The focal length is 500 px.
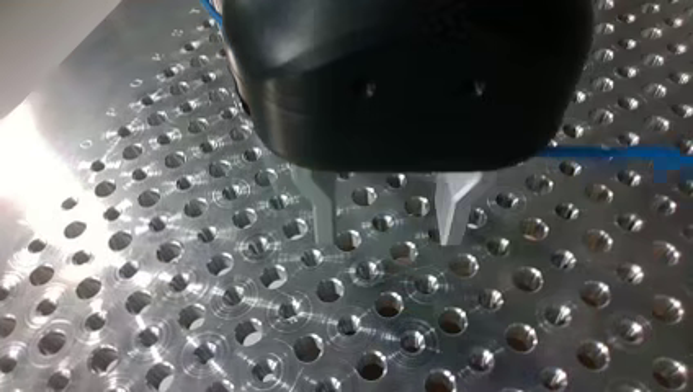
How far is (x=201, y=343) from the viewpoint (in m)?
0.15

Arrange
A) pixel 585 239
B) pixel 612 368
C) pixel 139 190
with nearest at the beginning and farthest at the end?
pixel 612 368 → pixel 585 239 → pixel 139 190

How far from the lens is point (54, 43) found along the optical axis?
0.860 ft

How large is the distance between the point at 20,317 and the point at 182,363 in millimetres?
61

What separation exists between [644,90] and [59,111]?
0.25 metres

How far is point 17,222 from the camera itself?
19.0cm

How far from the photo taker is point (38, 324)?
16.4cm

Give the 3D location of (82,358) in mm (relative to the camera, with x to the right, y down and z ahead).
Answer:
(-84, 46, 156)

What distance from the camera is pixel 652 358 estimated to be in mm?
141

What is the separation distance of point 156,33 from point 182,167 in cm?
9.9

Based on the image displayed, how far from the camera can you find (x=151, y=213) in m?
0.19

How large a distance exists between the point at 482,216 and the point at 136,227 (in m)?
0.13

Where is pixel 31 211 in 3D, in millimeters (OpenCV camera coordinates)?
(-124, 0, 193)

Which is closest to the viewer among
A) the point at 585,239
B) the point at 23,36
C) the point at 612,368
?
the point at 612,368

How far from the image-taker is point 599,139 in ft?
0.63

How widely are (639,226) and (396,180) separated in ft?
0.28

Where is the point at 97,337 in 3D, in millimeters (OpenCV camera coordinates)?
(-81, 40, 159)

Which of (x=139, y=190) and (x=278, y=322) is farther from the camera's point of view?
(x=139, y=190)

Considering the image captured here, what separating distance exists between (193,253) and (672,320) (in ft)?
0.51

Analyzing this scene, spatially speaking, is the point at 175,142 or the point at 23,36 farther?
the point at 23,36

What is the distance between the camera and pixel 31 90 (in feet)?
0.79

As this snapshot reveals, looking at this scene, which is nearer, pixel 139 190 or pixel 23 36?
pixel 139 190

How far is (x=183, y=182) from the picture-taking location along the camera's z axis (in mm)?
196
